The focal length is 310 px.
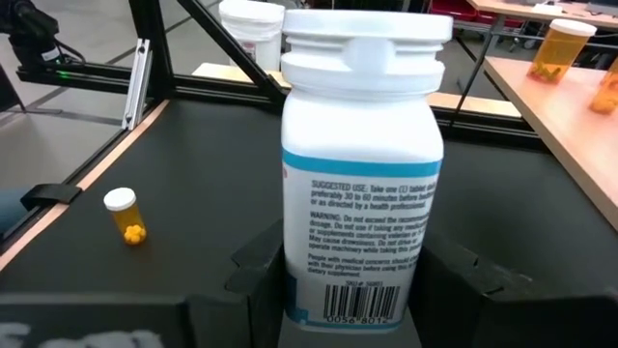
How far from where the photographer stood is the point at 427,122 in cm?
7.2

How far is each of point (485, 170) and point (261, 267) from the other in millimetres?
510

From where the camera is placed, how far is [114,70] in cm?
60.5

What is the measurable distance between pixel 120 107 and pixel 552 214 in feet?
7.91

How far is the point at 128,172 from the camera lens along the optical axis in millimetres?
418

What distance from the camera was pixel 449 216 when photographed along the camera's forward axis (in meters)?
0.41

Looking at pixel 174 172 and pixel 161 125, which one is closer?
pixel 174 172

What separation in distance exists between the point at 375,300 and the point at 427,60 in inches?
2.48

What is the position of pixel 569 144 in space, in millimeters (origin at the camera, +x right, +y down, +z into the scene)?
(236, -28, 281)

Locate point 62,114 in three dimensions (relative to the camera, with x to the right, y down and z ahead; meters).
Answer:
(-1.607, -0.393, 1.995)

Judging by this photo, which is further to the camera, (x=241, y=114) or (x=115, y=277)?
(x=241, y=114)

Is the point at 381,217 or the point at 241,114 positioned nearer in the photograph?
the point at 381,217

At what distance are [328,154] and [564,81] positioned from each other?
1.565 feet

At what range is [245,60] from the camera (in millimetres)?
520

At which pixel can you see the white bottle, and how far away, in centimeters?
(362, 164), 7.1 centimeters

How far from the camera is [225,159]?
45.4 centimetres

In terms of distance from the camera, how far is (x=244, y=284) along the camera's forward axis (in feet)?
0.20

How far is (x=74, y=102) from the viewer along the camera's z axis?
2.12 metres
